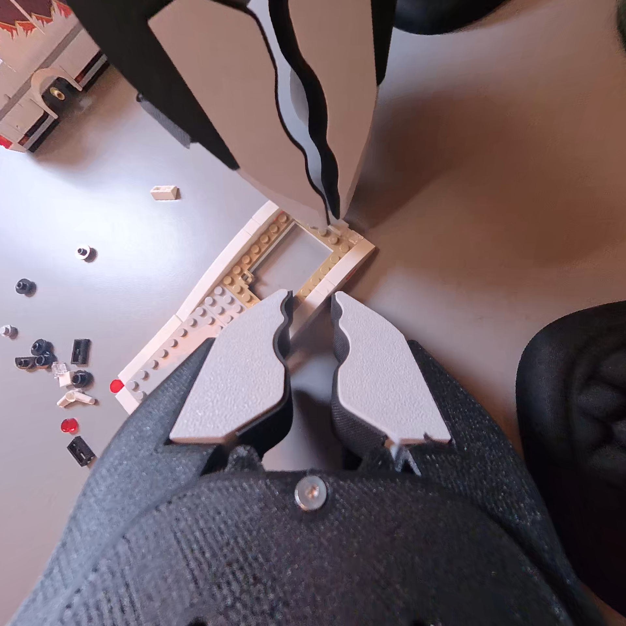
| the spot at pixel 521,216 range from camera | 13.9cm |
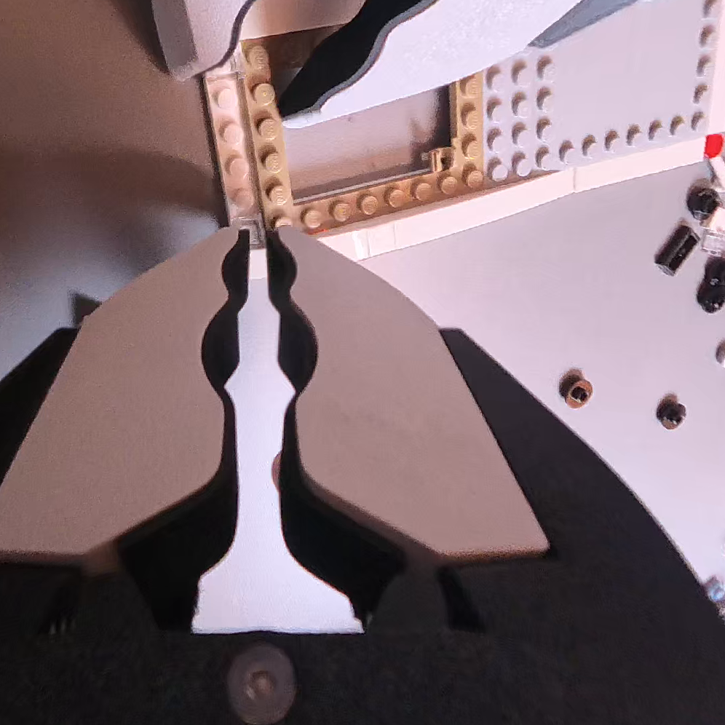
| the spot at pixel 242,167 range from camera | 13.3cm |
